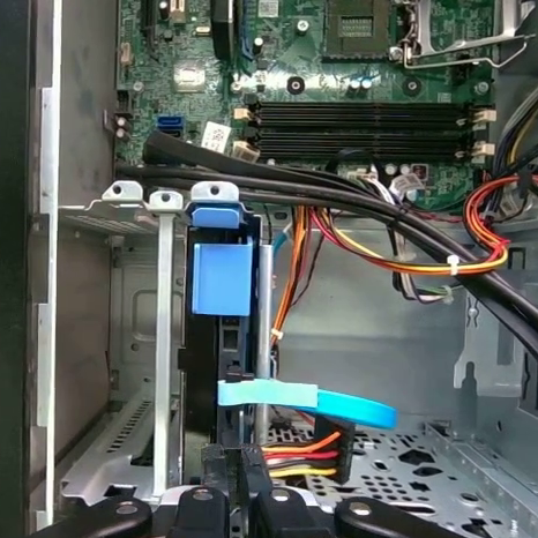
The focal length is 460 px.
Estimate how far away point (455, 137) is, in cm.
29.0
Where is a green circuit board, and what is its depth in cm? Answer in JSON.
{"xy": [170, 74], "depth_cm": 30.8}
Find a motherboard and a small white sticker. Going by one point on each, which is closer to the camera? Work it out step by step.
Motherboard: at (303, 83), depth: about 30.0 cm
Small white sticker: at (216, 135), depth: about 23.9 cm
Comparison: 23.9 < 30.0
Closer to the camera: small white sticker
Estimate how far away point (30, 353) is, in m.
0.162
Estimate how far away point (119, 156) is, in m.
0.312
